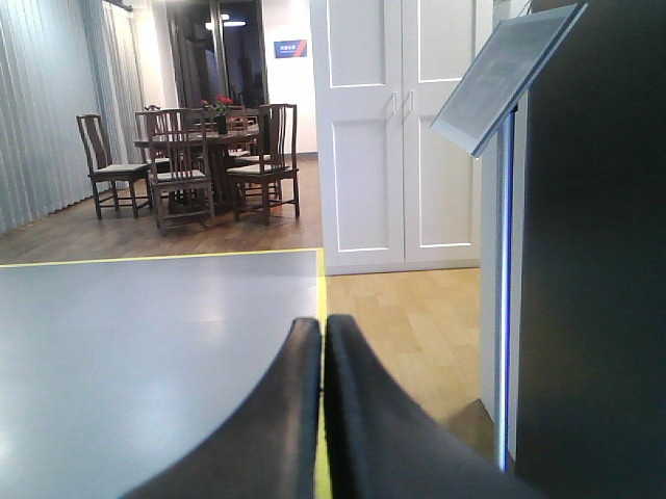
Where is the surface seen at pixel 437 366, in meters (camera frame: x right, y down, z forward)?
(0.455, 0.542, 2.009)

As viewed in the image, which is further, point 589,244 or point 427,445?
point 589,244

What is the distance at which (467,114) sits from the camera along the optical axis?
775mm

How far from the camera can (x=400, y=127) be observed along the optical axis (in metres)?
2.838

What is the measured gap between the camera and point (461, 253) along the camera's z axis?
3029 mm

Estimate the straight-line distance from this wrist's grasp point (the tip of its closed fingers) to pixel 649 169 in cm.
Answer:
75.4

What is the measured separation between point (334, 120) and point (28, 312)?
1998mm

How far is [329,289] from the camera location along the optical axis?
287.9cm

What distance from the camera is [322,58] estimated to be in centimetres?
274.7

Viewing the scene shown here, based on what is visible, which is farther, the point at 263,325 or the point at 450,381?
the point at 263,325

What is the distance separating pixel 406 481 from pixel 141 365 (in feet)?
7.014

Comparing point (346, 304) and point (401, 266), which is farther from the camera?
point (401, 266)

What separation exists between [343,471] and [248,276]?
3.080m

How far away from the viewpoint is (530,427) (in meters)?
1.213

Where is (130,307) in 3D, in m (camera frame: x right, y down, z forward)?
(-0.771, 0.322, 2.086)

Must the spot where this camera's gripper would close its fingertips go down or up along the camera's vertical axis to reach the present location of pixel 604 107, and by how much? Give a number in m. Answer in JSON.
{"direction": "up", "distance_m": 0.221}

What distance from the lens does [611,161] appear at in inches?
31.71

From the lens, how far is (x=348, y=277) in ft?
9.998

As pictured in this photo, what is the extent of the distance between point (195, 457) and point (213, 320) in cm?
240.9

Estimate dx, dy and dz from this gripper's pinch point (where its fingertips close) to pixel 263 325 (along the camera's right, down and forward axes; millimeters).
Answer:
(-274, 439, 2329)

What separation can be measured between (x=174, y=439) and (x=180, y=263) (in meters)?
1.925

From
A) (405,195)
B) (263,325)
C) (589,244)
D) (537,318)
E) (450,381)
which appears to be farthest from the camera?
(405,195)

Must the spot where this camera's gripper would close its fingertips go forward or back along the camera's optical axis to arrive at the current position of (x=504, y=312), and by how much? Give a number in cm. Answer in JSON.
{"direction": "forward", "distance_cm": 73.3}

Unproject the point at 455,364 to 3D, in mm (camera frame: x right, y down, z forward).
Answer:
(525, 535, 2014)

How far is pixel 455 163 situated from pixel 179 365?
1822 millimetres

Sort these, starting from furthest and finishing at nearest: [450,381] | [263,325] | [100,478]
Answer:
[263,325] > [450,381] > [100,478]

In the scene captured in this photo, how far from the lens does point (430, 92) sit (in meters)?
2.776
